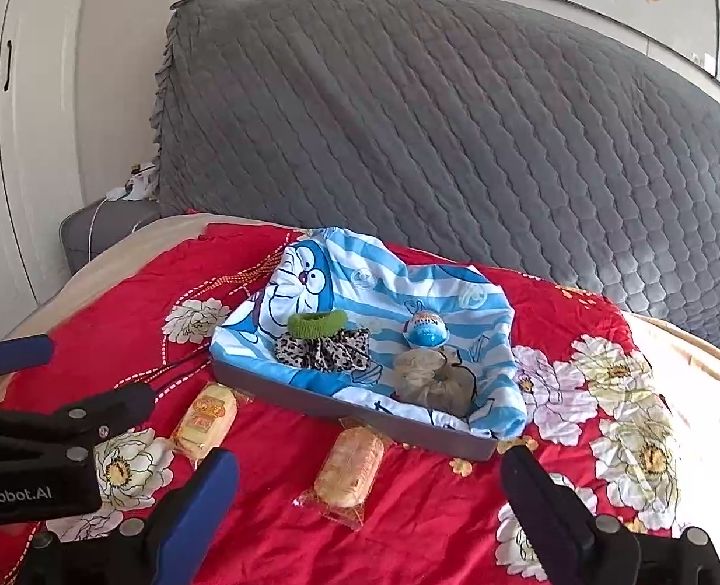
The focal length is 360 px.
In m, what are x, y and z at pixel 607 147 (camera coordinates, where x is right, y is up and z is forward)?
(0.477, 0.312, 0.546)

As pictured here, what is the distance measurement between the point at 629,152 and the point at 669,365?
0.42 m

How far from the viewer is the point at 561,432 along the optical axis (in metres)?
0.31

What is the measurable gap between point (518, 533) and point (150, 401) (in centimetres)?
28.2

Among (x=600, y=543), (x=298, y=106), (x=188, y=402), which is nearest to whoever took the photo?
(x=600, y=543)

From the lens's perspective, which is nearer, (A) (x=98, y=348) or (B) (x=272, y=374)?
(B) (x=272, y=374)

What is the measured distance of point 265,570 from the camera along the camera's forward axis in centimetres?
19.8

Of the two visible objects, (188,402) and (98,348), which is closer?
(188,402)

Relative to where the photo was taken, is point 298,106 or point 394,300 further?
point 298,106

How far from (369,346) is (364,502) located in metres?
0.19

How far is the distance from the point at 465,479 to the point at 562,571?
248 mm

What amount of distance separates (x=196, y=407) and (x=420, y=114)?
62.5 cm

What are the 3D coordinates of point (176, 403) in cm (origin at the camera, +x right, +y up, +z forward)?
(-19.8, -11.1, 33.3)

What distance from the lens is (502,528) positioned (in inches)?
9.01

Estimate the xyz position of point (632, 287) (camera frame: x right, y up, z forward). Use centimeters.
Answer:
(59.0, 3.7, 61.7)

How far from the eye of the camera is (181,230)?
690 millimetres

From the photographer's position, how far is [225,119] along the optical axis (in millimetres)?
716

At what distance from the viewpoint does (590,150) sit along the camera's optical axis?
1.838ft

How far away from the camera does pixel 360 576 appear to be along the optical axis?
0.20m

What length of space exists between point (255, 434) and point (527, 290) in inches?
18.46

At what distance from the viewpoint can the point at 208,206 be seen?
2.645 ft

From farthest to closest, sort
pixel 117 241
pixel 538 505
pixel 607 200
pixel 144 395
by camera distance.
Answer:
pixel 117 241 → pixel 607 200 → pixel 144 395 → pixel 538 505

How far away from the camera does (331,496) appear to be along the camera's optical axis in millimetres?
241
